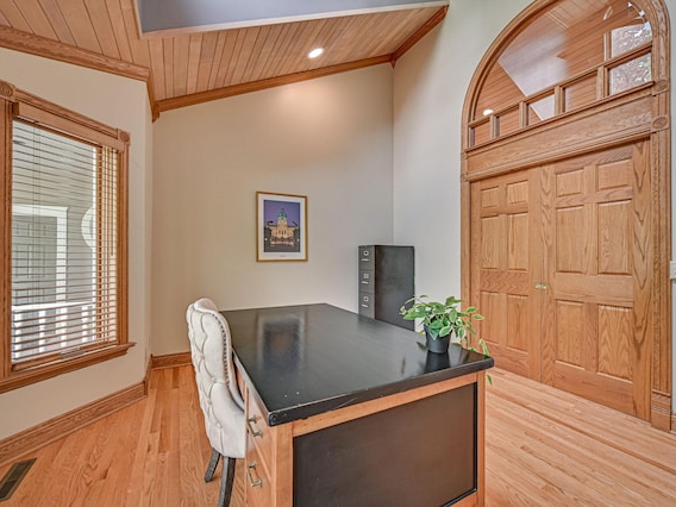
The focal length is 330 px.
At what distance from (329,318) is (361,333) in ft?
1.38

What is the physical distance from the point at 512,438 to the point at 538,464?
0.86 ft

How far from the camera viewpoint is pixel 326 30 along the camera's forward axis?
316 cm

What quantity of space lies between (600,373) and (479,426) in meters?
1.96

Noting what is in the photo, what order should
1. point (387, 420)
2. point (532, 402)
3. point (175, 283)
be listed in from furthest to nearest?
point (175, 283)
point (532, 402)
point (387, 420)

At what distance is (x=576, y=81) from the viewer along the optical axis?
2.63 meters

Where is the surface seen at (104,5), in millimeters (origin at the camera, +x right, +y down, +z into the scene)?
(-1289, -1369, 1883)

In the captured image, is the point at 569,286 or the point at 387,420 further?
the point at 569,286

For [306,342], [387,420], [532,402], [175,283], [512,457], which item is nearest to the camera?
[387,420]

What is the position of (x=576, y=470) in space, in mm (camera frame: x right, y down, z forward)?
(1255, 1142, 1718)

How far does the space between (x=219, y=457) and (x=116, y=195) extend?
1986 mm

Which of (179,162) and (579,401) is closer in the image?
(579,401)

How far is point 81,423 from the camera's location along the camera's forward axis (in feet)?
7.36

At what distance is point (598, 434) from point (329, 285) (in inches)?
116

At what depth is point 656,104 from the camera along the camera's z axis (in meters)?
2.13

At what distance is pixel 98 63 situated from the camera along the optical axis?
7.74 feet

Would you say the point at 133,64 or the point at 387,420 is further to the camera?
the point at 133,64

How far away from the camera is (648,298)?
7.23 ft

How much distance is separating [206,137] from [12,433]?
112 inches

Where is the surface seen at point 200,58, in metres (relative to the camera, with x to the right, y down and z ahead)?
(-1.14, -1.62, 2.82)

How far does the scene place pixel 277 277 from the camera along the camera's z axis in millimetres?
3989

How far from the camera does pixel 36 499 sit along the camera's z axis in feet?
5.27

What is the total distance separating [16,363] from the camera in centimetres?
195
